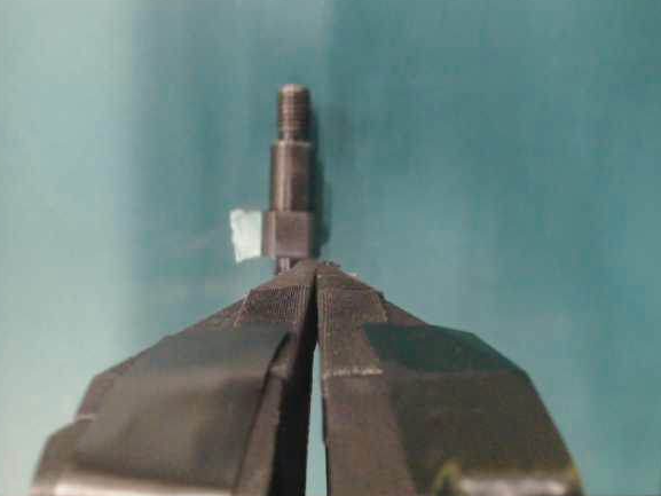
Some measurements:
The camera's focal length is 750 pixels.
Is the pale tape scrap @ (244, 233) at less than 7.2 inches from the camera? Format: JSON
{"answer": false}
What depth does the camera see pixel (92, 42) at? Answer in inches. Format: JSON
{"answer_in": 9.1}
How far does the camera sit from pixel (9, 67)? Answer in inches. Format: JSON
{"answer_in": 9.0}
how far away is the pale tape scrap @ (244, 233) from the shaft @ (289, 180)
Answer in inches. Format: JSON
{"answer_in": 1.0}
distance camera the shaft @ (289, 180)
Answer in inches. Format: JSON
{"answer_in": 9.1}
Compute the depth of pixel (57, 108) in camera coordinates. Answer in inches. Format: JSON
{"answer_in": 9.2}
